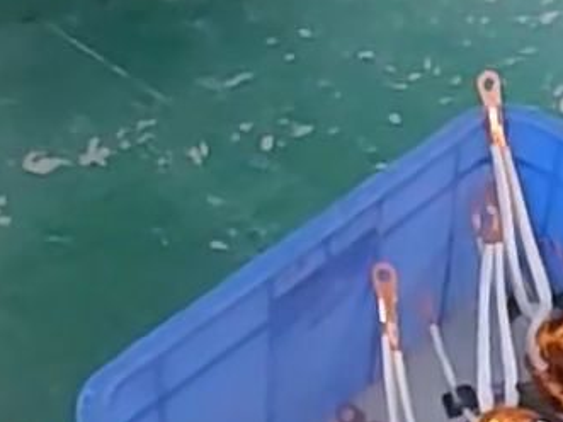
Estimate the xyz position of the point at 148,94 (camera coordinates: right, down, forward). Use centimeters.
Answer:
(-28.4, -25.0, 261.9)

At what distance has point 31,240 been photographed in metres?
2.258

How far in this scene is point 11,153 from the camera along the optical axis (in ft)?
8.019

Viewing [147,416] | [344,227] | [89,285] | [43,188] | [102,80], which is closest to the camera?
[147,416]

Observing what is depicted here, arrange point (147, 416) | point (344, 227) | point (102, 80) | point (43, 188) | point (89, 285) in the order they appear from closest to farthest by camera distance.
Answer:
1. point (147, 416)
2. point (344, 227)
3. point (89, 285)
4. point (43, 188)
5. point (102, 80)

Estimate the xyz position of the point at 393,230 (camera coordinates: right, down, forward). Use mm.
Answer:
(79, 14, 855)

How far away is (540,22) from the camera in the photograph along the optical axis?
2.859 m

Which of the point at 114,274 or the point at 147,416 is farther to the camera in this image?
the point at 114,274

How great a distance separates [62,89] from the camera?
8.713 ft

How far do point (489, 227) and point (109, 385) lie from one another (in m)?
0.348

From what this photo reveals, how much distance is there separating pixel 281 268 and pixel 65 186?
5.387ft

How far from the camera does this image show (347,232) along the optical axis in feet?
2.646

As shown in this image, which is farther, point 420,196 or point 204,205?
point 204,205

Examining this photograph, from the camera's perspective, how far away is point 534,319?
920mm

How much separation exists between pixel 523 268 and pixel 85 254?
1.409 metres

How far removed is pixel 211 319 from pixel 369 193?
0.142 m

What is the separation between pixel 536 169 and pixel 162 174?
5.120ft

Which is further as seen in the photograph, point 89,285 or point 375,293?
point 89,285

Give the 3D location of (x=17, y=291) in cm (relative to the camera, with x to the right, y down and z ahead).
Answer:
(-45.3, 13.8, 213.5)

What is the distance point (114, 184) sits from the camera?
238.5 centimetres

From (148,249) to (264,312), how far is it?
1.452 metres

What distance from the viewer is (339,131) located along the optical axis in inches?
97.85

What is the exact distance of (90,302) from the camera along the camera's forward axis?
209.6 centimetres
